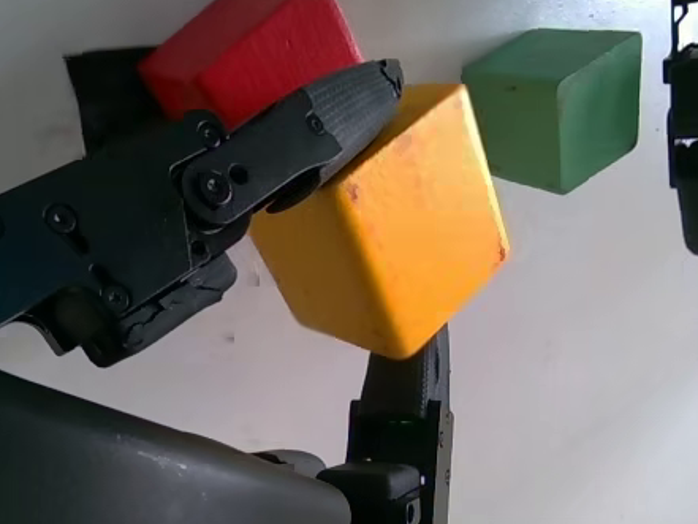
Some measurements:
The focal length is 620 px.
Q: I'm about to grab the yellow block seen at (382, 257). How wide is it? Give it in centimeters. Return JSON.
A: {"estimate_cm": 5.8}
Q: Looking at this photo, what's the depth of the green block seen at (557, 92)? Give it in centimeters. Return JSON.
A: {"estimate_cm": 21.5}
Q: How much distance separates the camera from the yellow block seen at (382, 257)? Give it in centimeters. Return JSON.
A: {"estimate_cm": 12.6}
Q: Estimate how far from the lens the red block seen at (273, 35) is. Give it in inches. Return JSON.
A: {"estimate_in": 5.9}
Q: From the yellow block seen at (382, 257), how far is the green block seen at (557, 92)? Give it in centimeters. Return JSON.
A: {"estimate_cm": 13.5}
